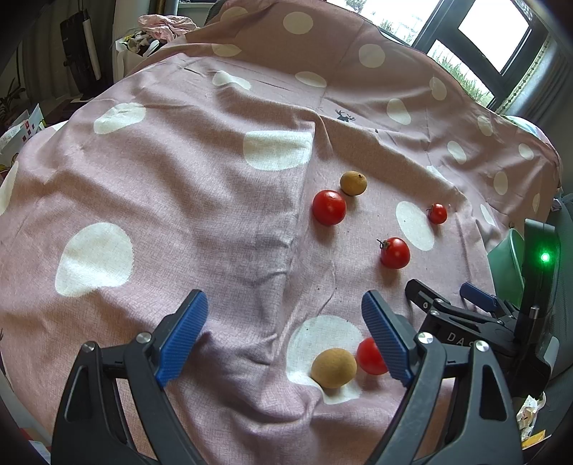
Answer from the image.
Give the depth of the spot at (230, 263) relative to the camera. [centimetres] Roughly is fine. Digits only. 13
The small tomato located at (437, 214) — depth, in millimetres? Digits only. 237
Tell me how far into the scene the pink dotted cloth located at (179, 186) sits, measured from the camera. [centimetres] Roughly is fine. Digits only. 16
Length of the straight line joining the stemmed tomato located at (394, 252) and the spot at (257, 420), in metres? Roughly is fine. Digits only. 0.16
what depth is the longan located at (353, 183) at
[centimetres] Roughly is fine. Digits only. 20
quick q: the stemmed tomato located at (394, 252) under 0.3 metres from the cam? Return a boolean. true
